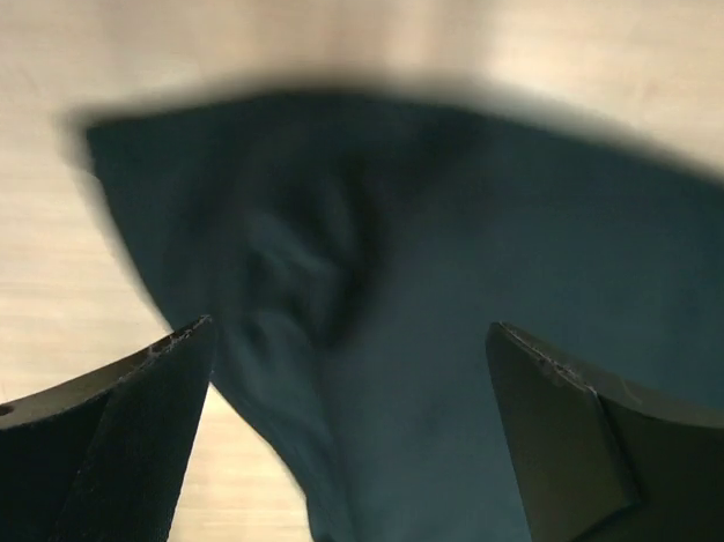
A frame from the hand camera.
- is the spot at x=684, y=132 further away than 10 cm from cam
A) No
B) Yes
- B
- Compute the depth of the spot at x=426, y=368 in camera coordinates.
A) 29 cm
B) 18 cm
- A
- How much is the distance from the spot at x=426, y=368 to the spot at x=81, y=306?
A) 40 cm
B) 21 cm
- B
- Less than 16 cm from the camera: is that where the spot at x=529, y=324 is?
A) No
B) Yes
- A
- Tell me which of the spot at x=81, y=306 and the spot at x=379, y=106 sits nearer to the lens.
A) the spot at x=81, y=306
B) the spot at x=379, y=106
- B
